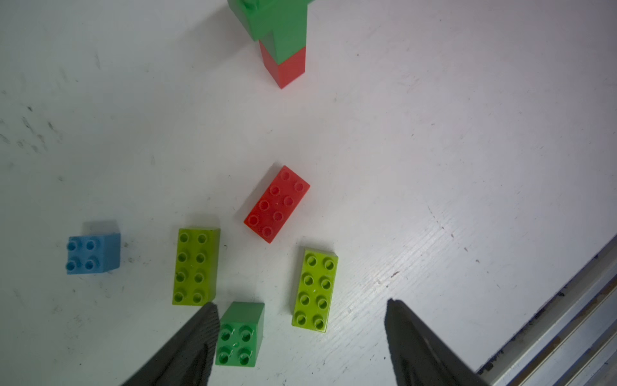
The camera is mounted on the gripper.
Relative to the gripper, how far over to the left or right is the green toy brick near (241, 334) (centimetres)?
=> 5.0 left
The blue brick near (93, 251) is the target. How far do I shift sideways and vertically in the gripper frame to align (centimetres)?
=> 18.9 left, 4.5 down
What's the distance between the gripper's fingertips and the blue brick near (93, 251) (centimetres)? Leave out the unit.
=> 21.2
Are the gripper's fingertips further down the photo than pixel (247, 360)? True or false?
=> false
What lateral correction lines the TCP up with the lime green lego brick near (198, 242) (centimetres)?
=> 9.5 left
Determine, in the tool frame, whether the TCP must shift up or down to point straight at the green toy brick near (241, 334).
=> down
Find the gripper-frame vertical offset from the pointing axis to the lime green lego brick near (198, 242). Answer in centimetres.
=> 3.7 down
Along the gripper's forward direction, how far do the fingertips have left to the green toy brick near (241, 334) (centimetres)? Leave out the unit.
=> 4.1
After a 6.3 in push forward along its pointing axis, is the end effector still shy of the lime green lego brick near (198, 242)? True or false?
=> false
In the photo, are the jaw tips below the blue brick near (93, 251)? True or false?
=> true
